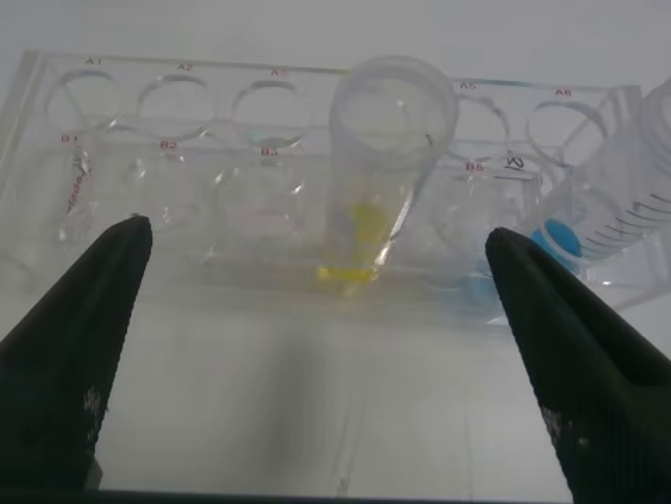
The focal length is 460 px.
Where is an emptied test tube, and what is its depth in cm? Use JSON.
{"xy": [657, 168], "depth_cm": 11.2}
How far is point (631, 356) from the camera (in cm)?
7.9
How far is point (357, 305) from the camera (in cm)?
21.2
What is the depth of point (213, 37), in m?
0.274
